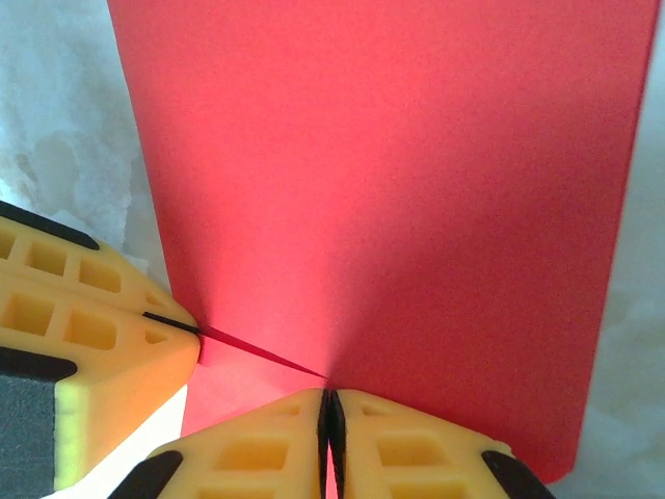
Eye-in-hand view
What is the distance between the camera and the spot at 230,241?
3.8 inches, roughly.
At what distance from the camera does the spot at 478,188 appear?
It's 2.5 inches away.
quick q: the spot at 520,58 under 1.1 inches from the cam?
No.
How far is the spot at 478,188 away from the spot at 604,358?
Around 1.3 inches, point to point.
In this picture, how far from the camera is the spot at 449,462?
2.4 inches.
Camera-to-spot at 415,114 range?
About 2.6 inches from the camera.
